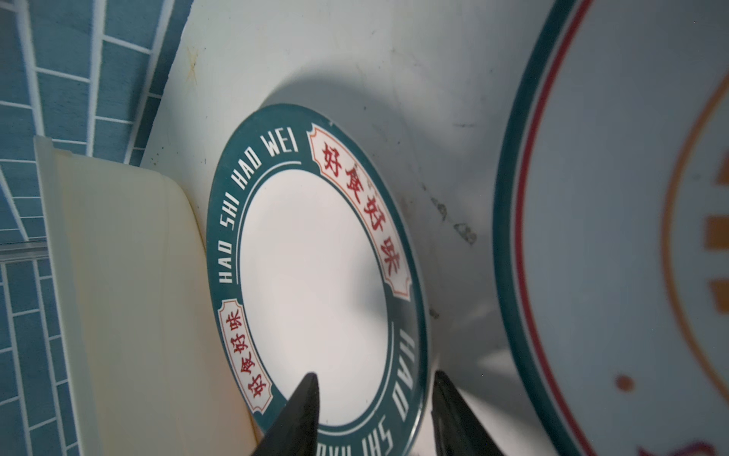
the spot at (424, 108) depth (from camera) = 9.4 centimetres.
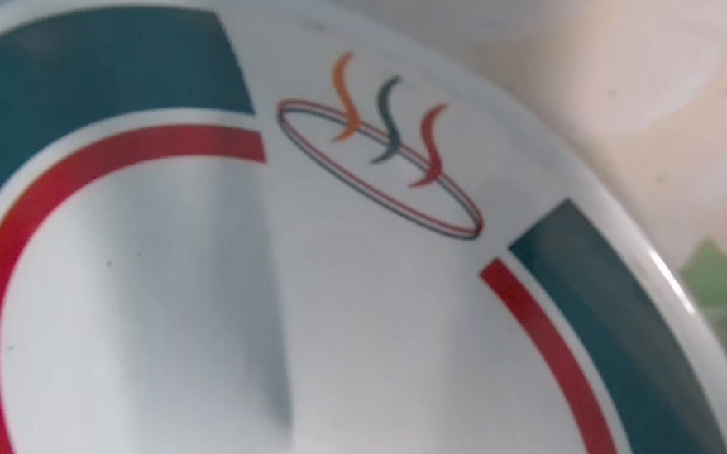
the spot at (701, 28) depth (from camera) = 6.6 centimetres.
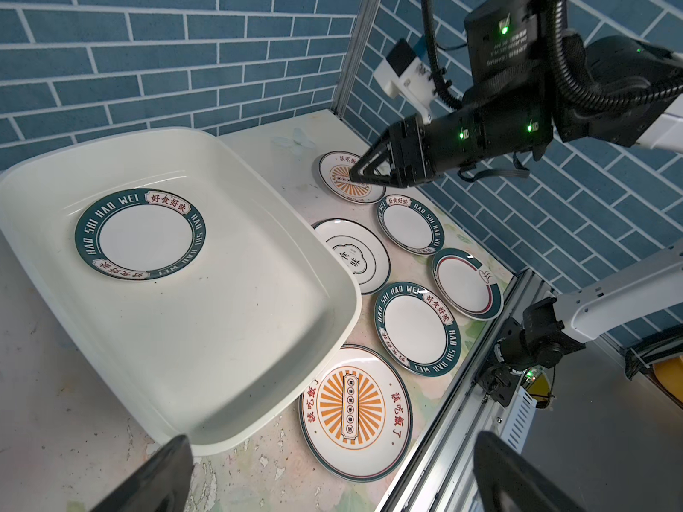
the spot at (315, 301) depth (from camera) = 50.7 centimetres.
